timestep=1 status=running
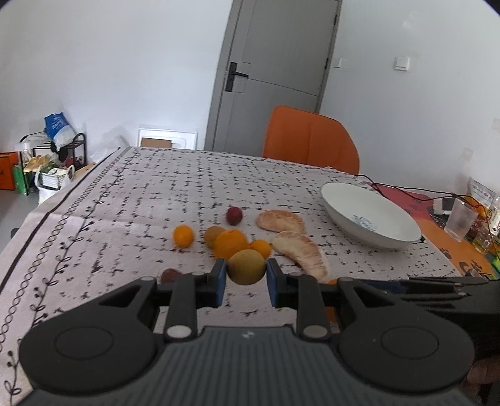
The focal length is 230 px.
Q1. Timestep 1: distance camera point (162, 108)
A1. 62.3 inches

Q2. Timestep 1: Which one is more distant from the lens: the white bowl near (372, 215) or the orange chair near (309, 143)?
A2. the orange chair

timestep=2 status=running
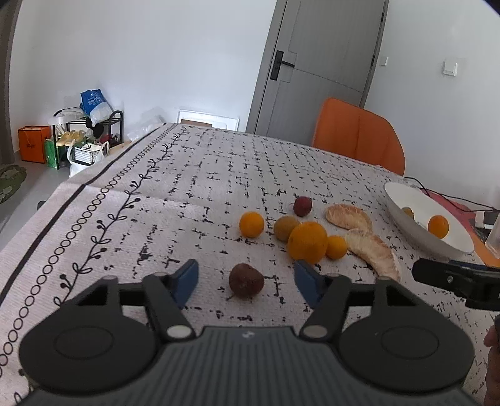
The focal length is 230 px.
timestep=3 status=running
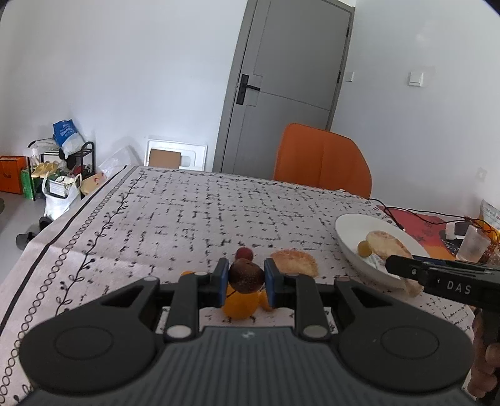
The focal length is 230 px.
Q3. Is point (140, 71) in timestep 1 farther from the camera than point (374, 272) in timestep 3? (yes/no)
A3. yes

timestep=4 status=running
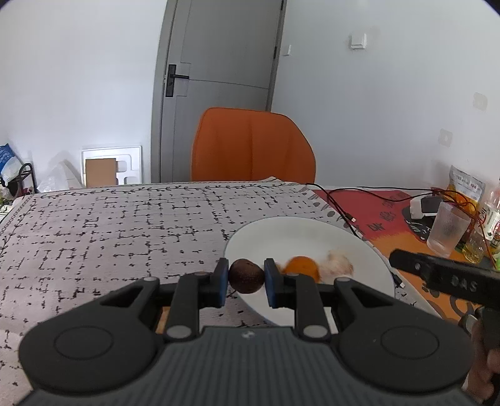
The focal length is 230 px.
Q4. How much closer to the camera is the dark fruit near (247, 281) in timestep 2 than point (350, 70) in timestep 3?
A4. 52.6 inches

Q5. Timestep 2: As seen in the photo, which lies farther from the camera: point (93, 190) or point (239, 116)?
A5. point (239, 116)

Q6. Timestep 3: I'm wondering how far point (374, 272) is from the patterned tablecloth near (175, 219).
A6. 12.0 inches

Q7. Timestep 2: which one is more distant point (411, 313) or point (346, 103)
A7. point (346, 103)

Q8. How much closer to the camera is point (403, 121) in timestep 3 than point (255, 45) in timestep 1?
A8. 17.2 inches

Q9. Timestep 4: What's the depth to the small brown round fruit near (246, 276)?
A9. 5.0 inches

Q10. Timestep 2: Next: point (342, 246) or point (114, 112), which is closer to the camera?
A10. point (342, 246)

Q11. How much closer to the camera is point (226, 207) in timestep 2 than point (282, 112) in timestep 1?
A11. 23.4 inches

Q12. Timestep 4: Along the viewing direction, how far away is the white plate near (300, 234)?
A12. 13.0 inches

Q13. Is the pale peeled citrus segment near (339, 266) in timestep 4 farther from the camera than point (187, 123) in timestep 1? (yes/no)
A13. no

